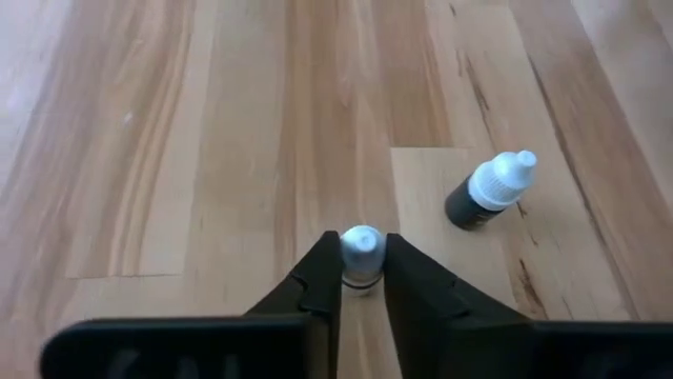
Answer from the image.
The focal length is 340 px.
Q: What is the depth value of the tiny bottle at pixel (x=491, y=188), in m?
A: 0.119 metres
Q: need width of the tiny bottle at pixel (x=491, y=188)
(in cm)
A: 1.7 centimetres
